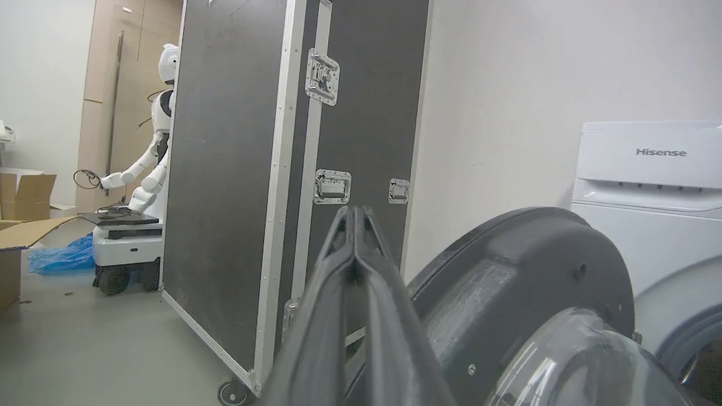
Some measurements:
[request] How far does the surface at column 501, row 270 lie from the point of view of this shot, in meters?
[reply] Looks like 0.186 meters.
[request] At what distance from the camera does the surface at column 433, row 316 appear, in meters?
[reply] About 0.171 meters from the camera.
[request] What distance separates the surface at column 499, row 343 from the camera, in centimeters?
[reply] It's roughly 17.9 centimeters from the lens.
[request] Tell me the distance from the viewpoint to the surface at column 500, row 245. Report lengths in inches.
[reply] It's 7.8 inches away.
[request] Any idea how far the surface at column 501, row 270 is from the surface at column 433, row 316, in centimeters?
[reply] Close to 5.8 centimeters.
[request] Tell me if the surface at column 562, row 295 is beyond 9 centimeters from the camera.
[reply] Yes
